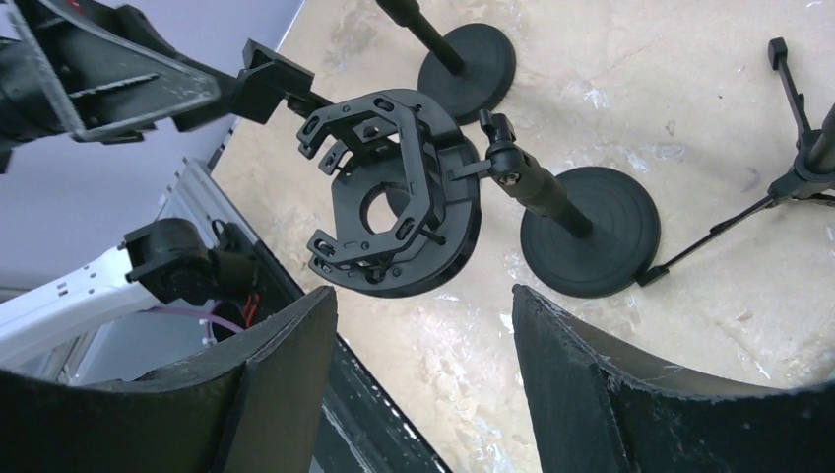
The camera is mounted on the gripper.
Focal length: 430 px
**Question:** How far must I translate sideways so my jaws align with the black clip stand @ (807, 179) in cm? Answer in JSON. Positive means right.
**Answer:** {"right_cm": 21.1}

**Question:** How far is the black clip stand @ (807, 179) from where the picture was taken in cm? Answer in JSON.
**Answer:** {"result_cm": 23.1}

